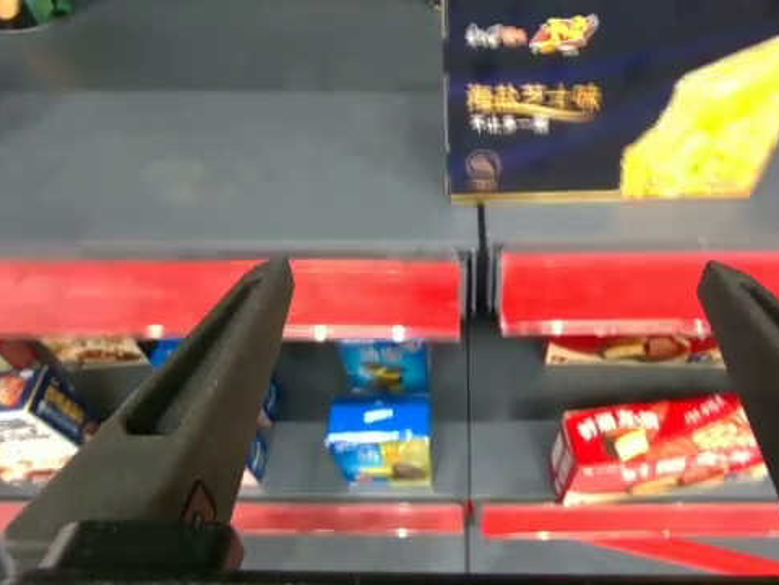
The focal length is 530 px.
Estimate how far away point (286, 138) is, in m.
0.316
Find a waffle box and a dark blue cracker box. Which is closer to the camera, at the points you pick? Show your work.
Waffle box: at (624, 99), depth ~ 23.2 cm
Dark blue cracker box: at (378, 424), depth ~ 49.9 cm
Compare the depths: 23.2 < 49.9
Answer: waffle box
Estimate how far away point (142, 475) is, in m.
0.069
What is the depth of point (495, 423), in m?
0.629
